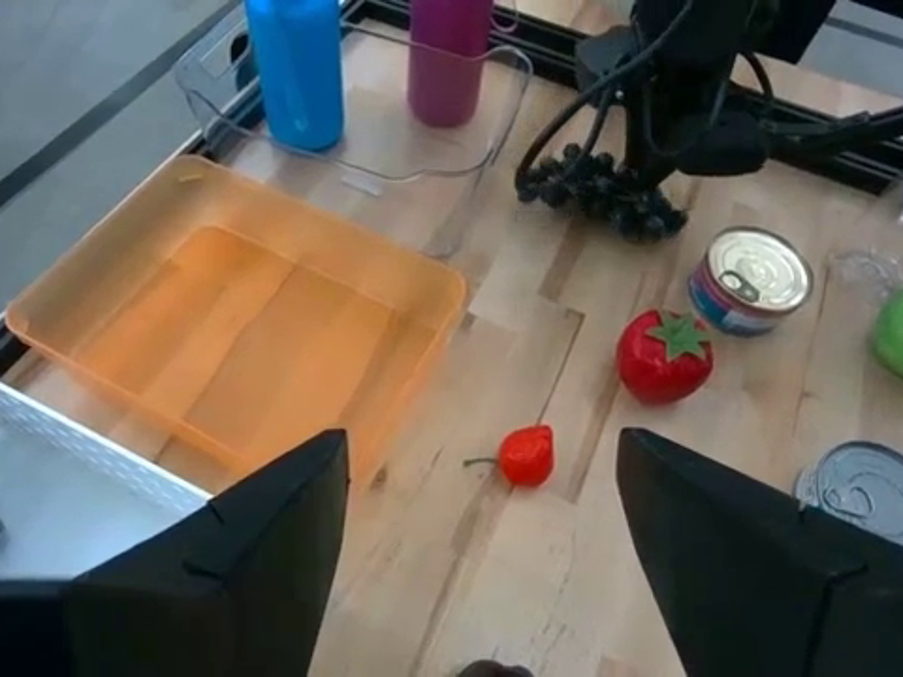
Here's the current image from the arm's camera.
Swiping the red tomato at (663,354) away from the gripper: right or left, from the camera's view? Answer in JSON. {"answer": "right"}
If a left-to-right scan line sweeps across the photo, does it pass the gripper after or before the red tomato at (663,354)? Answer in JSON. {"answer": "before"}
